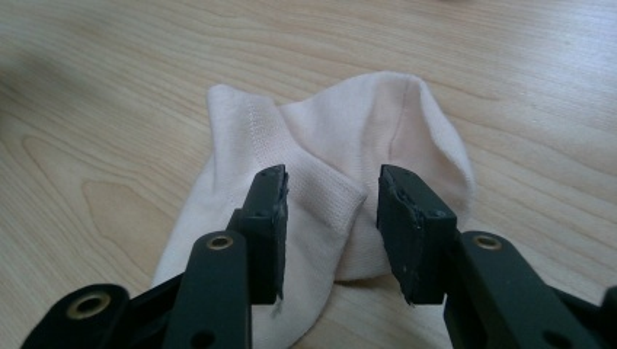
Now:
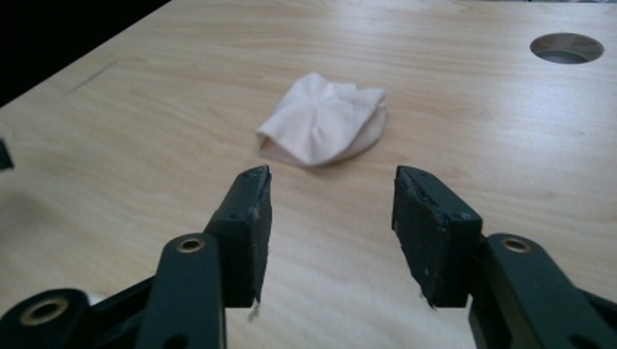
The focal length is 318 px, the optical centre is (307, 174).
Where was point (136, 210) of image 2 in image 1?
[211, 33]
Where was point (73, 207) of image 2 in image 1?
[132, 31]
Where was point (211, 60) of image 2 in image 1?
out of view
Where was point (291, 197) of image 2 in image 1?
[409, 19]
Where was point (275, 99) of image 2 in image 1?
out of view
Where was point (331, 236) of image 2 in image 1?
[468, 57]
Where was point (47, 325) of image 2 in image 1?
on the gripper
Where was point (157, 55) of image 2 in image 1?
out of view
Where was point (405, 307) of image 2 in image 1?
[580, 125]
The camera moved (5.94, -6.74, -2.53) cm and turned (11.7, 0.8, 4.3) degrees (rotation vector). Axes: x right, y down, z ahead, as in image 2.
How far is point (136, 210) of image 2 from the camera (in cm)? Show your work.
In image 1: (211, 33)
Lens distortion: small
With the camera's turn undone = (211, 33) rotated by (-11.7, -0.8, -4.3) degrees = (205, 112)
Parallax in y = 112 - 210 = -98 px
Pixels from centre = 112 - 174 = -62 px
Depth = (focal length * move down - pixels from centre * move ahead) / parallax = (318 * (-6.74) - (-62) * (-2.53)) / (-98) = (-2143.32 - 156.86) / (-98) = -2300.18 / (-98) = 23.5 cm
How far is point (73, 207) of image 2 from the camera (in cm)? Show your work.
In image 1: (132, 31)
Lens distortion: small
With the camera's turn undone = (132, 31) rotated by (-11.7, -0.8, -4.3) degrees = (130, 115)
Parallax in y = 115 - 207 = -92 px
Pixels from centre = 115 - 174 = -59 px
Depth = (focal length * move down - pixels from centre * move ahead) / parallax = (318 * (-6.74) - (-59) * (-2.53)) / (-92) = (-2143.32 - 149.27) / (-92) = -2292.59 / (-92) = 24.9 cm
